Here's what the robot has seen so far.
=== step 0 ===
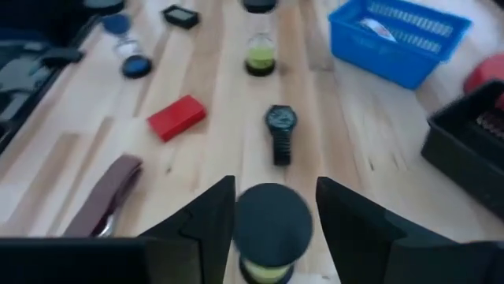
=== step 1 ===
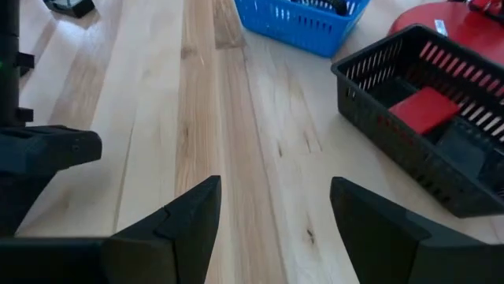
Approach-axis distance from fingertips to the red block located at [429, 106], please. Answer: 130 millimeters
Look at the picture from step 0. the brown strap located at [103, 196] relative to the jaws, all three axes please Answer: 146 millimeters to the left, 71 millimeters down and 103 millimeters forward
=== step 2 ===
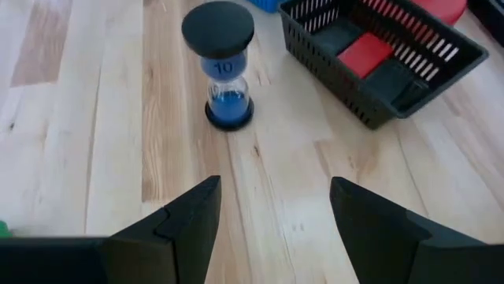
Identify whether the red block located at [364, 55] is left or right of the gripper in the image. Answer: right
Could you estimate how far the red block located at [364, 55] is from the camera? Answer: 258 millimeters
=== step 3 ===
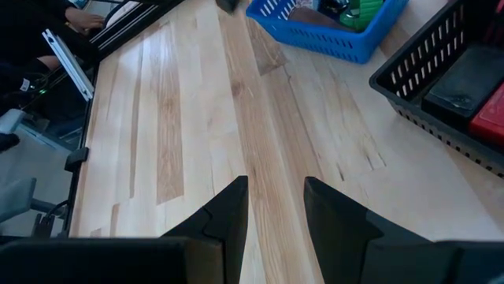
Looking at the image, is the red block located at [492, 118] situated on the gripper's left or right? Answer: right
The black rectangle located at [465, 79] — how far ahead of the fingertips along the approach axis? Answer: 109 millimeters
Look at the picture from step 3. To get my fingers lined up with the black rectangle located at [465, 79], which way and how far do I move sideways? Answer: 156 millimeters to the right
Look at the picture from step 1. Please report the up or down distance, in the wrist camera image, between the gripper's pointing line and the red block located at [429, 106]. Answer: 6 millimeters up
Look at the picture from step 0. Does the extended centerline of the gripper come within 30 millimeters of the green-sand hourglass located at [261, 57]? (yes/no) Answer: no
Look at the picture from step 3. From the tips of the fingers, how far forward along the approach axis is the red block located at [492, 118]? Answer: 77 millimeters
